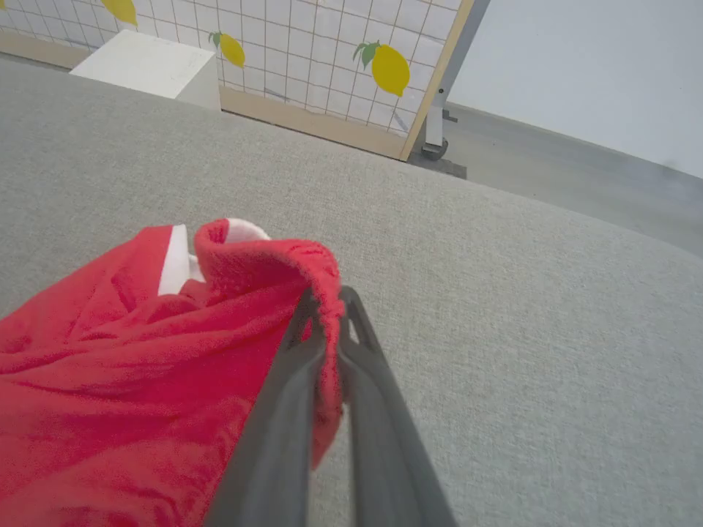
1. What distance is there between the garment located at [67, 396] and the white box located at [147, 66]?
a. 0.751 metres b. 0.476 metres
a.
2. What is the depth value of the garment located at [67, 396]?
a. 0.039 metres b. 0.255 metres c. 0.136 metres d. 0.073 metres
c.
3. Give the range difference of the white box located at [147, 66] relative to the spot at pixel [20, 457].
a. 0.326 metres b. 0.539 metres
b.
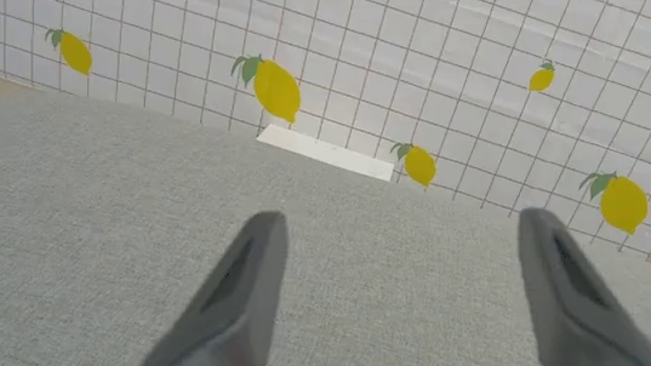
4. What distance is there between the spot at pixel [353, 141] and the spot at pixel [633, 18]?
a. 0.452 metres b. 0.850 metres c. 1.599 metres d. 3.009 metres
a.
5. What is the depth value of the spot at pixel [353, 141]?
a. 0.669 metres b. 0.969 metres
b.
